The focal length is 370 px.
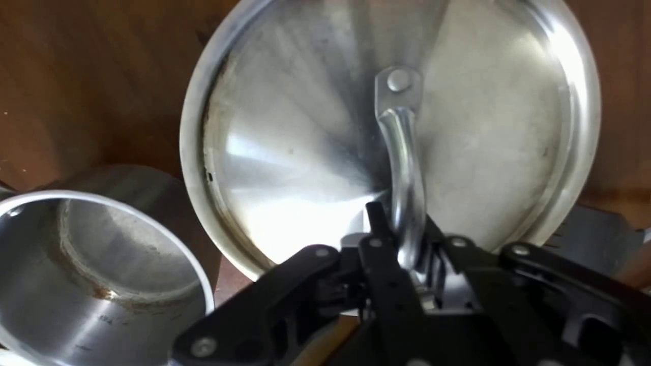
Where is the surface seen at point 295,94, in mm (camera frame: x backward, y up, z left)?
(-161, 39, 14)

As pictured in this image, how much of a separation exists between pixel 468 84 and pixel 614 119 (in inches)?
7.79

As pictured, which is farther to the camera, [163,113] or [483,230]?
[163,113]

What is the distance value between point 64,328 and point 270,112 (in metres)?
0.26

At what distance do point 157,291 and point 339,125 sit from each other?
0.851ft

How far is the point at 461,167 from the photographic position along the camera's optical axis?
0.17m

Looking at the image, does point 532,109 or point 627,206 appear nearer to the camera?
point 532,109

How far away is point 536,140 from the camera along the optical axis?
17.4 centimetres

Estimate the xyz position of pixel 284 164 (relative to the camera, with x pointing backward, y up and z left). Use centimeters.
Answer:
(-17.1, 0.9, 2.0)

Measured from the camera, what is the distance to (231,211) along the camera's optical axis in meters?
0.18

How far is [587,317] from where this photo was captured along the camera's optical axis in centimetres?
10.0

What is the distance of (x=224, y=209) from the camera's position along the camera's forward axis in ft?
0.59

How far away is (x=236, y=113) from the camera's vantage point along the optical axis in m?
0.17

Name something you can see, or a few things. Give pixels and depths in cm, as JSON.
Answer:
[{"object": "lid", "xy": [326, 137], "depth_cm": 16.6}, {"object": "pot", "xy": [96, 323], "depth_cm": 30.2}]

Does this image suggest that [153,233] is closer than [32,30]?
No

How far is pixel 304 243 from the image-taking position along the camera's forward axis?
0.601ft

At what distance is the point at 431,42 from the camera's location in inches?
6.06

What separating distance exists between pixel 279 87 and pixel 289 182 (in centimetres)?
4.3
